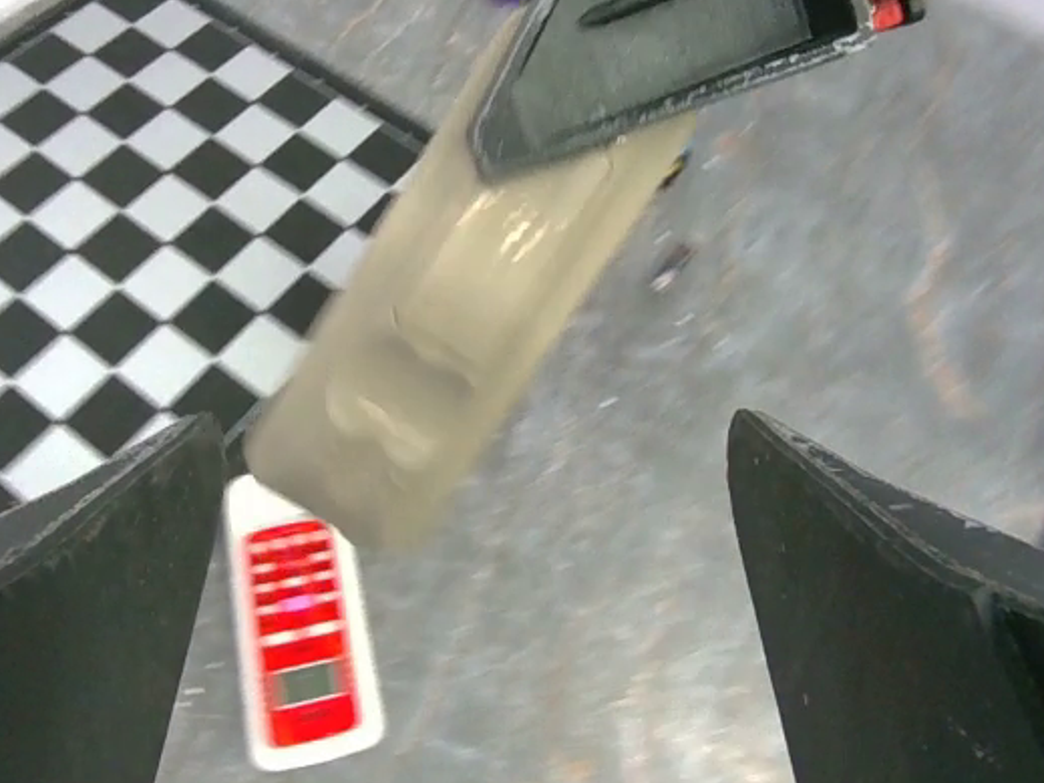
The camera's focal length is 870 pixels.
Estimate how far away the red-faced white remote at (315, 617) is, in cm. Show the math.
Real size ≈ 5.6 cm
Opposite edges: (236, 626), (362, 612)
Apparent size = √((362 - 236)² + (626 - 612)²) = 127 px
Depth = focal length × real size / apparent size = 870 × 5.6 / 127 = 38.4 cm
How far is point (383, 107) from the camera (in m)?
0.539
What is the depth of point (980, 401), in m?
0.489
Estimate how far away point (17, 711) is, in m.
0.083
